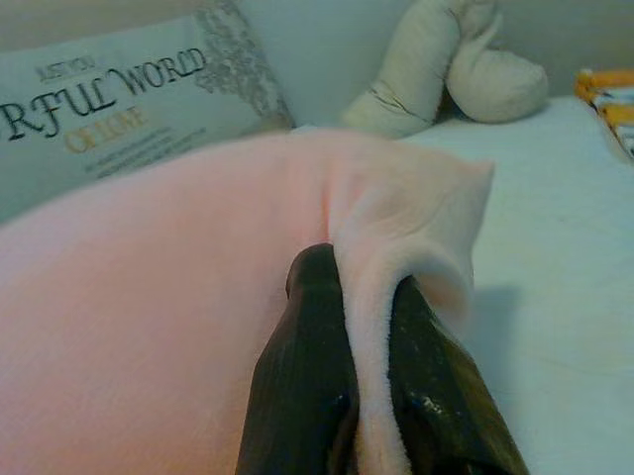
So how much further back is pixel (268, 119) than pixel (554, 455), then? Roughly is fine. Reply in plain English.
Approximately 88 cm.
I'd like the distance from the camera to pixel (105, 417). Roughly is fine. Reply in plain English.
Close to 8 cm.
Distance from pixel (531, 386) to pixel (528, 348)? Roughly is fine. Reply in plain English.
It comes to 4 cm.
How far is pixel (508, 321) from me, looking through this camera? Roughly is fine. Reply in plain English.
Around 39 cm.
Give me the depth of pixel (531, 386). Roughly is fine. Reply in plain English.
About 32 cm from the camera.
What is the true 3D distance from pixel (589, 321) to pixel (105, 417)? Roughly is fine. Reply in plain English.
Straight line: 41 cm.
